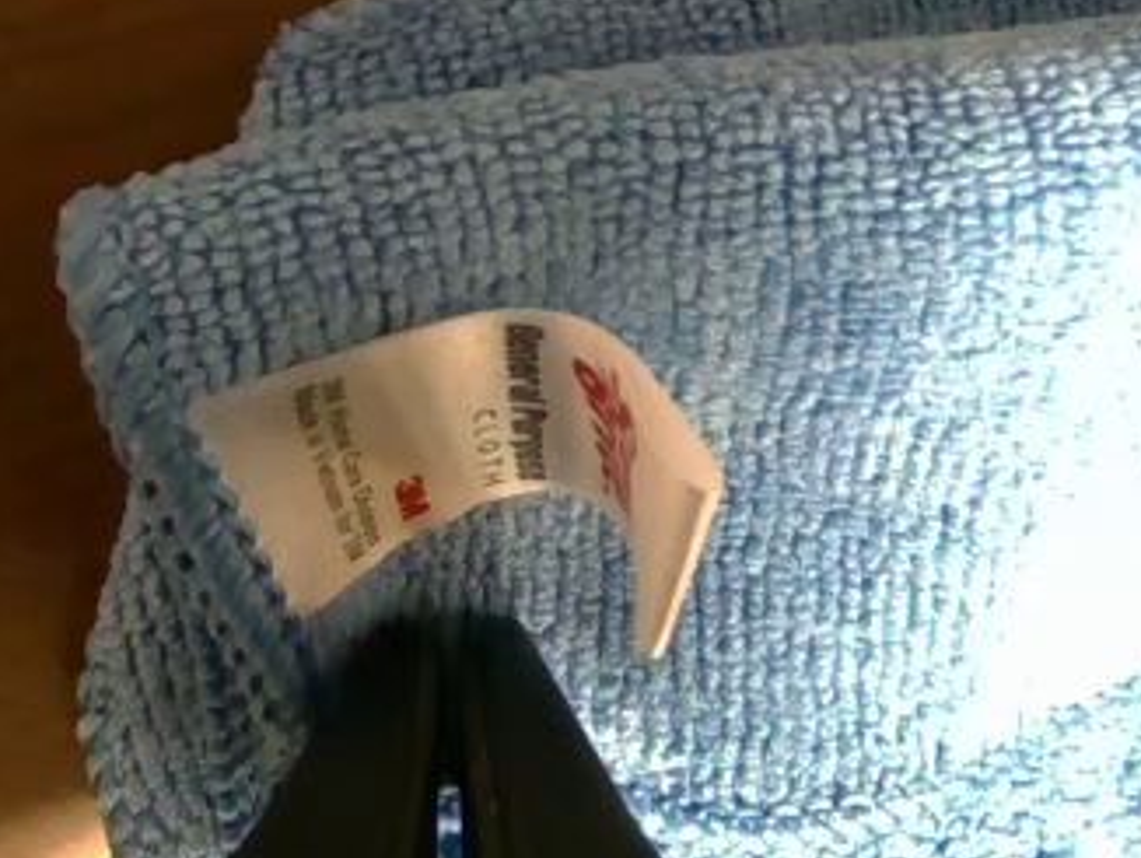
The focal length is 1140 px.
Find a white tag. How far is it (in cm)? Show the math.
Location: (488, 407)
Edges: (205, 434), (719, 497)
Size in pixels = √((719 − 205)² + (497 − 434)²) = 518 px
Real size ≈ 4.2 cm
Depth = focal length × real size / size in pixels = 1140 × 4.2 / 518 = 9.2 cm
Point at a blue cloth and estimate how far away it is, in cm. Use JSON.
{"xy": [1009, 127], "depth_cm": 9.7}
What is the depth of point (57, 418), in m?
0.087
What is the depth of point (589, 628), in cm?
10.1
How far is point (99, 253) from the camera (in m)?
0.084
